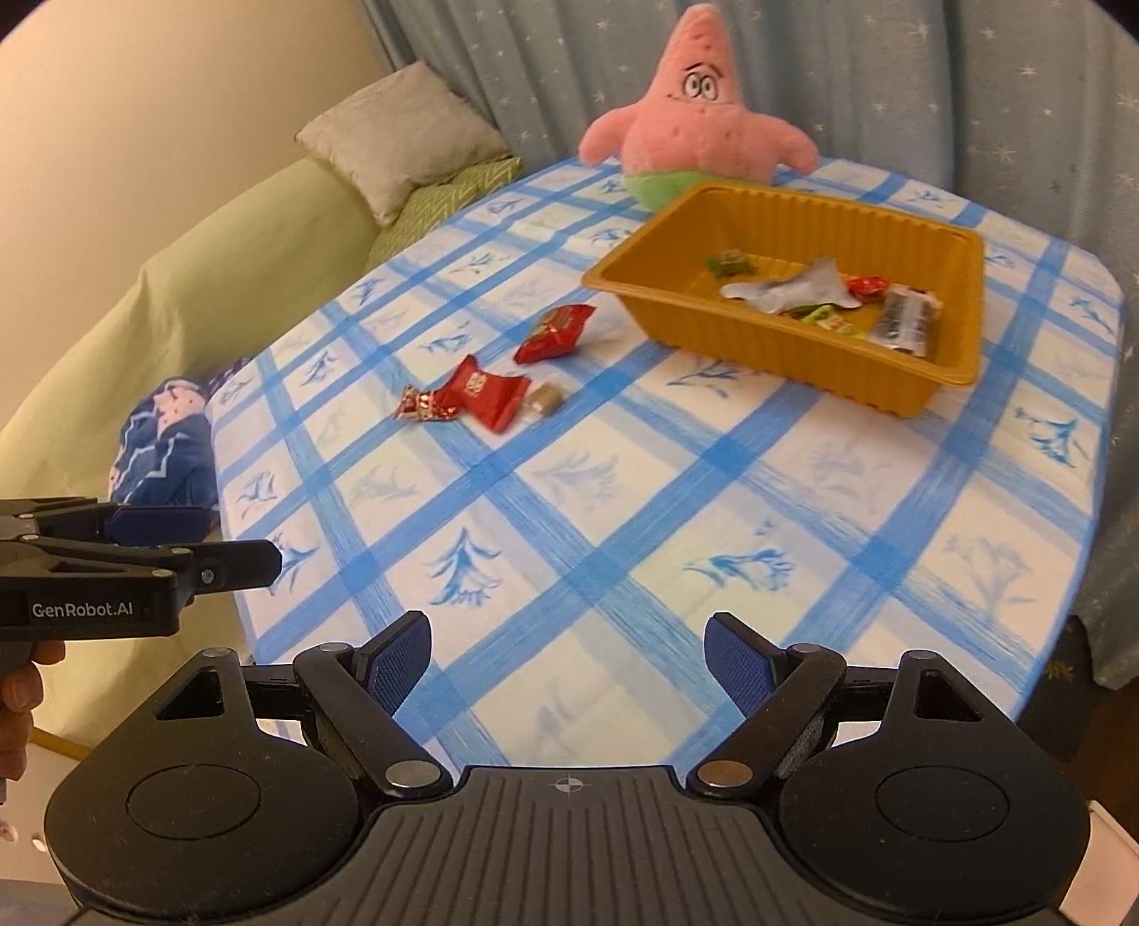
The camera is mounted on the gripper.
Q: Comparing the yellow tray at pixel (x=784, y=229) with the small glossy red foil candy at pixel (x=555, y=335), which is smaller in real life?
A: The small glossy red foil candy
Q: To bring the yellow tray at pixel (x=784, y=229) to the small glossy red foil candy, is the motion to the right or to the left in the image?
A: Left
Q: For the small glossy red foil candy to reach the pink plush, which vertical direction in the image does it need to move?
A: Up
